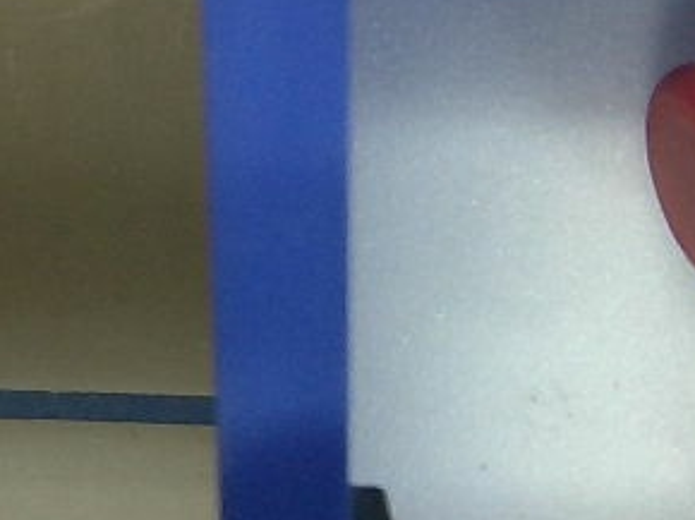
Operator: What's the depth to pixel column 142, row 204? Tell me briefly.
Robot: In this image, the depth of pixel column 142, row 204 is roughly 13.0 in.
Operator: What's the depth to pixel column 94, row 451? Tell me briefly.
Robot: In this image, the depth of pixel column 94, row 451 is roughly 14.0 in.
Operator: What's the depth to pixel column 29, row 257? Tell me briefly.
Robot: In this image, the depth of pixel column 29, row 257 is roughly 13.1 in.
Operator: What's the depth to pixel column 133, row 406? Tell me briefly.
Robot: In this image, the depth of pixel column 133, row 406 is roughly 13.8 in.
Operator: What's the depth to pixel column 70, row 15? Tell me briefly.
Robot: In this image, the depth of pixel column 70, row 15 is roughly 12.2 in.
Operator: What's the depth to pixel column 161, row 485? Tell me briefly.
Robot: In this image, the depth of pixel column 161, row 485 is roughly 14.2 in.
